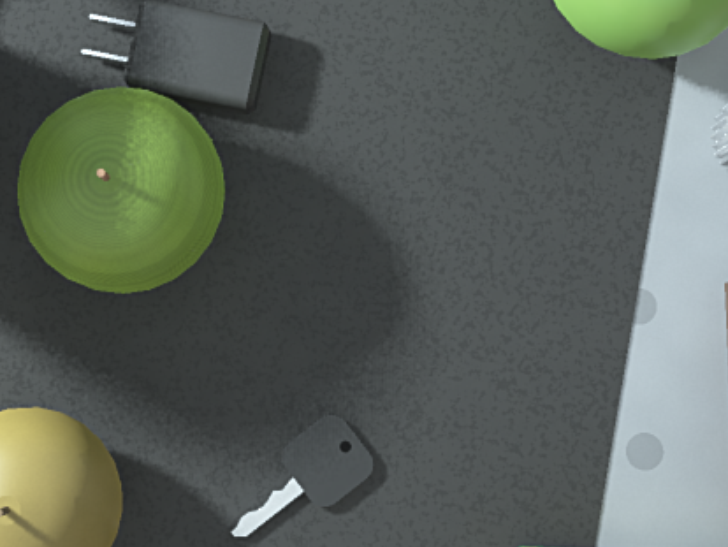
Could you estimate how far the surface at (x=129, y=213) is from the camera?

47.8 cm

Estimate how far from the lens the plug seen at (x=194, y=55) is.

52.7 cm

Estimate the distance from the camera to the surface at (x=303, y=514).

53.2 cm

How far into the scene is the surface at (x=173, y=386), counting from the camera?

53.5 cm

